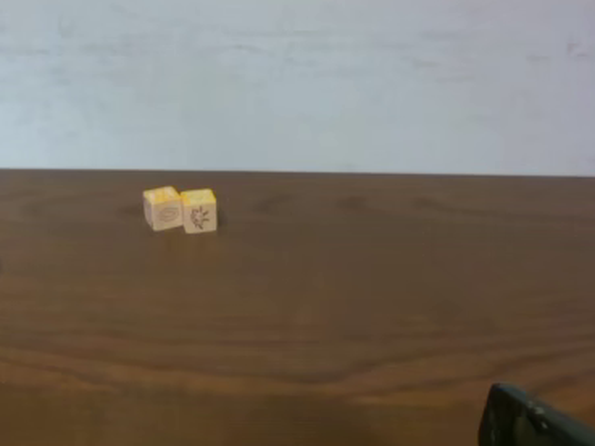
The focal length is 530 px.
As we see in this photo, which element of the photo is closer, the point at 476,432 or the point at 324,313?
the point at 476,432

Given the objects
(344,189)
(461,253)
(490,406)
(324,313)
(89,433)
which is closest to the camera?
(490,406)

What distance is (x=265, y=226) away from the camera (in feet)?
1.631

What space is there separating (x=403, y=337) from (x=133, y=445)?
19.5 cm

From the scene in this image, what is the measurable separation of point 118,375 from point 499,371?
0.794 ft

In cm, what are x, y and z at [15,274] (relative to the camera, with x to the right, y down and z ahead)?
(-23.3, 4.3, 40.2)

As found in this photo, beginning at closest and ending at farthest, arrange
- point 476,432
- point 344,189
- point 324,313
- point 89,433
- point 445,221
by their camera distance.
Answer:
point 89,433 → point 476,432 → point 324,313 → point 445,221 → point 344,189

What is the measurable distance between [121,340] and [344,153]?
347 mm

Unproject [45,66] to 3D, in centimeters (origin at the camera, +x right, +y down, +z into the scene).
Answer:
(-26.8, -16.8, 52.9)

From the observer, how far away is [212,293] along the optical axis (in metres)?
0.399

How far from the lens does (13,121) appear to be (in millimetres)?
554

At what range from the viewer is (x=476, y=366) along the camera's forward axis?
0.355m

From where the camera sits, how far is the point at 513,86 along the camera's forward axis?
0.584 metres

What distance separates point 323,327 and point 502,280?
0.161 metres

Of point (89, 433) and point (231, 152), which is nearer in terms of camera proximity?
point (89, 433)

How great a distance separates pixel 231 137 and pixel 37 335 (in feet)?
1.032

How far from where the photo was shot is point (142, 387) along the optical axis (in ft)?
1.018

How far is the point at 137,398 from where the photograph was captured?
30.2 centimetres

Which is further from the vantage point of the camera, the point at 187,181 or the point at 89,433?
the point at 187,181

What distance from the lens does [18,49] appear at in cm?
51.9

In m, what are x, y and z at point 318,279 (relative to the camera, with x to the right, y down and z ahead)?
(0.015, 0.046, 0.428)

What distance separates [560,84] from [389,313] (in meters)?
0.346

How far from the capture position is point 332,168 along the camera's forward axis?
2.000ft
